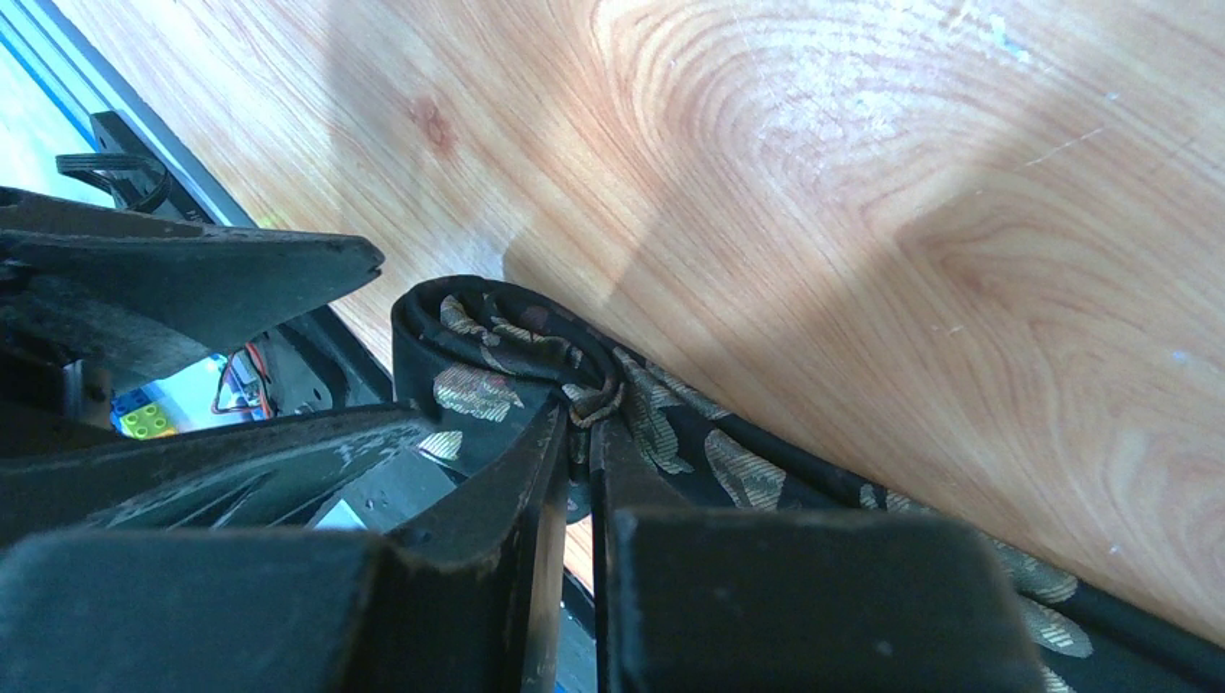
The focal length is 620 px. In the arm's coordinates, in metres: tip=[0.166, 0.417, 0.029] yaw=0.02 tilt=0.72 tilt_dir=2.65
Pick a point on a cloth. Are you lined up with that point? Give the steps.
Cloth: pixel (499, 352)
Spot straight below the gripper: (620, 388)
Offset right in the image ≈ -0.016 m
Offset up in the image ≈ 0.017 m
Image right, in the arm's axes = (cos(yaw), sin(yaw)) = (cos(0.02), sin(0.02)) = (1.000, 0.020)
Image up, in the arm's axes = (-sin(yaw), cos(yaw)) = (-0.020, 1.000)
Move = offset right * image right + offset up * image up = -0.016 * (1.000, 0.020) + 0.017 * (-0.020, 1.000) = (-0.016, 0.017) m
Goal = tip + move = (0.166, 0.417) + (-0.016, 0.017) = (0.150, 0.434) m
Distance to move = sqrt((-0.016)^2 + 0.017^2) = 0.023 m
Lined up (within 0.02 m)? 0.023 >= 0.02, so no
